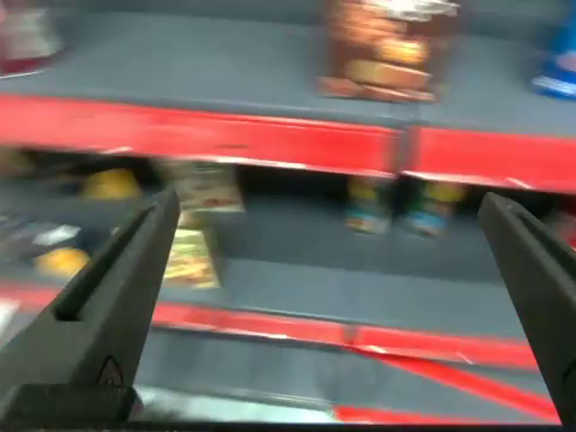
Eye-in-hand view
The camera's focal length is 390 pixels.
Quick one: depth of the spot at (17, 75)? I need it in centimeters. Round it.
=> Its depth is about 35 centimeters.
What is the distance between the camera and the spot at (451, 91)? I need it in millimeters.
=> The camera is 331 millimeters from the spot at (451, 91).
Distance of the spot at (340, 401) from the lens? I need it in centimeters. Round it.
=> About 84 centimeters.
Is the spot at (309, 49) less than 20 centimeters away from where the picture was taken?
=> no
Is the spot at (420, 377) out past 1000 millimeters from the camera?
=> no
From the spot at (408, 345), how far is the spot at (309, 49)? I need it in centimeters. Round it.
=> Estimated: 45 centimeters.
